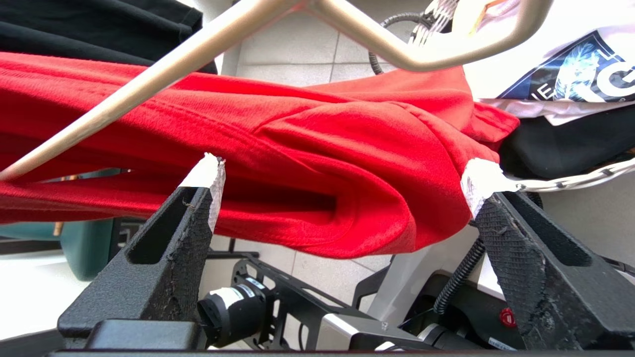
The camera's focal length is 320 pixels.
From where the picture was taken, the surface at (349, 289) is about 40.8 inches away.
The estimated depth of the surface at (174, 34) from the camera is 23.8 inches.
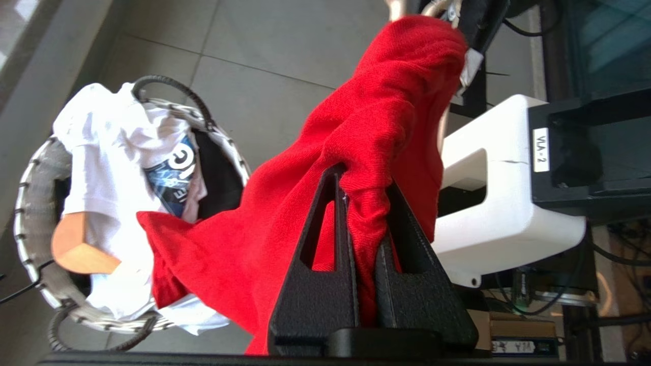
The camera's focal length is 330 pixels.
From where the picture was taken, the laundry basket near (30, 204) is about 20.0 inches away.
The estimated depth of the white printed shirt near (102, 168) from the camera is 21.3 inches.
